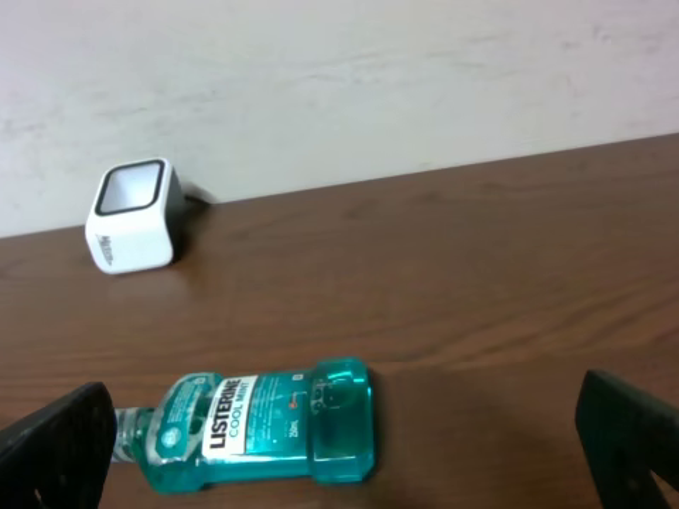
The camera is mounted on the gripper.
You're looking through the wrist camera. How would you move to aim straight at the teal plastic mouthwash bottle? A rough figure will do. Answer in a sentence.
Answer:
To aim the arm at the teal plastic mouthwash bottle, jog it 0.04 m left and 0.12 m down.
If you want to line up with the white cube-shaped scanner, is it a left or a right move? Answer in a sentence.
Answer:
In the photo, the white cube-shaped scanner is found to the left of the gripper.
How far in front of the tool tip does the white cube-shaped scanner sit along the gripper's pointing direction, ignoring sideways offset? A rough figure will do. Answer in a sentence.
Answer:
Along the tool axis, the white cube-shaped scanner sits beyond the tool tip by 0.36 m.
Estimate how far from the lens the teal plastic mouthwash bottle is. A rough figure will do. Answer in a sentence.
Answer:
The teal plastic mouthwash bottle sits 0.25 m from the camera.
